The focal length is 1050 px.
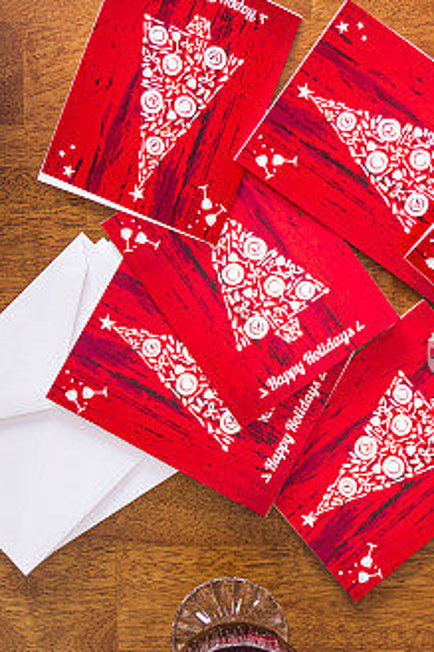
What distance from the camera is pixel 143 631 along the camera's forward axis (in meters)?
1.00

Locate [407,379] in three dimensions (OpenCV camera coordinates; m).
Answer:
(0.18, 0.05, 1.00)

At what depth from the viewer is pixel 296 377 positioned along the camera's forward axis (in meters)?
0.99

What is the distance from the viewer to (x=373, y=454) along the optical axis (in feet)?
3.29

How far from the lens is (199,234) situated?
100 cm

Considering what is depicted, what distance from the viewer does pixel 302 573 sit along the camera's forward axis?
1002 millimetres

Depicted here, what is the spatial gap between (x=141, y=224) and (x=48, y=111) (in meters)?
0.14

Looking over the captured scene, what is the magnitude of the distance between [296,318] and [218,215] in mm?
122

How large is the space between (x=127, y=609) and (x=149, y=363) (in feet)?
0.78

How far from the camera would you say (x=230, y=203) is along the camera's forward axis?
999 mm

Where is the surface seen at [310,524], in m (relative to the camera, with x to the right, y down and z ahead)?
(0.09, 0.19, 1.00)

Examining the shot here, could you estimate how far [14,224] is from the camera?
3.28 ft

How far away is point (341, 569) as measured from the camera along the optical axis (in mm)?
995

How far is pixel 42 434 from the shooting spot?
3.29 ft

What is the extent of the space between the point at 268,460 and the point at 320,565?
113 mm

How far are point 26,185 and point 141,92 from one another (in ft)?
0.46

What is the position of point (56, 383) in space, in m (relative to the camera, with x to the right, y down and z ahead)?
(-0.15, 0.05, 0.99)

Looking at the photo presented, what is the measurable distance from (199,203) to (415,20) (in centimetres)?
27
